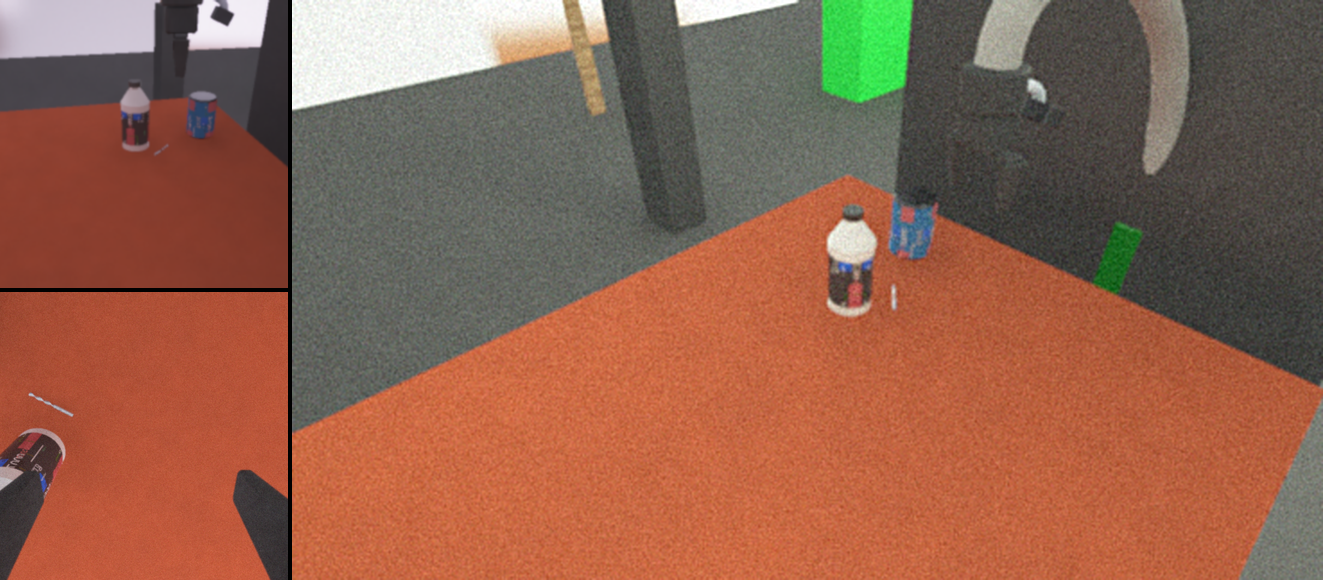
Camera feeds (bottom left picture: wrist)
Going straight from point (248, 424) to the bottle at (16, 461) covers 30.4 cm.
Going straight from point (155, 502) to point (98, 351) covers 24.8 cm.
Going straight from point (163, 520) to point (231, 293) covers 34.7 cm.
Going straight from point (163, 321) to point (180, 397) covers 9.8 cm.
